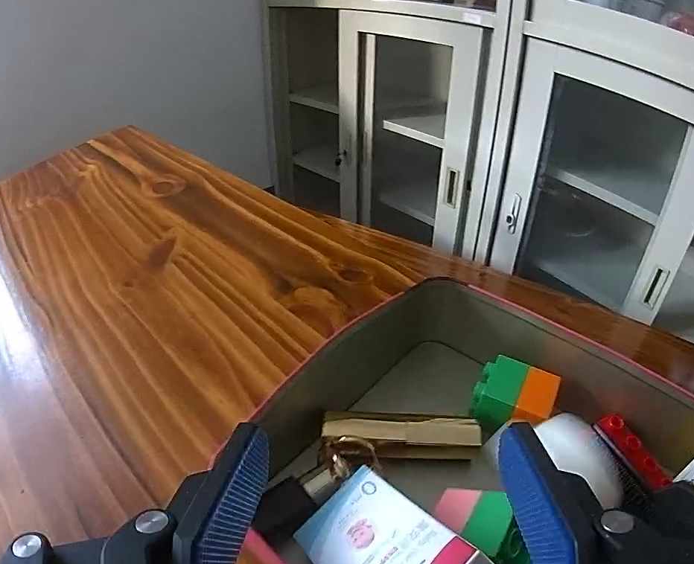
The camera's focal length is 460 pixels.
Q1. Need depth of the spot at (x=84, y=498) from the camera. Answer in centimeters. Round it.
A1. 20 cm

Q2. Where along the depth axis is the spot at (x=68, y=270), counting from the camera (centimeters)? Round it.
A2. 37 cm

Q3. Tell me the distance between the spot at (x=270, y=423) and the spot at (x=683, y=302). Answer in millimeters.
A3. 1155 mm

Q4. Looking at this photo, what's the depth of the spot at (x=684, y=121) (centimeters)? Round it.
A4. 62 cm

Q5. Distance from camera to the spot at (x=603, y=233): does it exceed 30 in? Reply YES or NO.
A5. YES

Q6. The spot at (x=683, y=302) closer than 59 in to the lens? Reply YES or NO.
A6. YES

